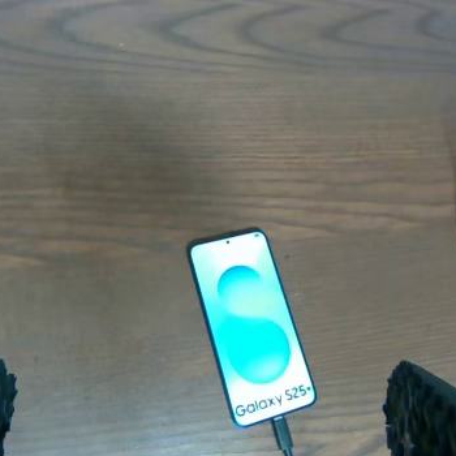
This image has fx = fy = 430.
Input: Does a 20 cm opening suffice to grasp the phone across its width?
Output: yes
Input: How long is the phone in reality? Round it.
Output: 16 cm
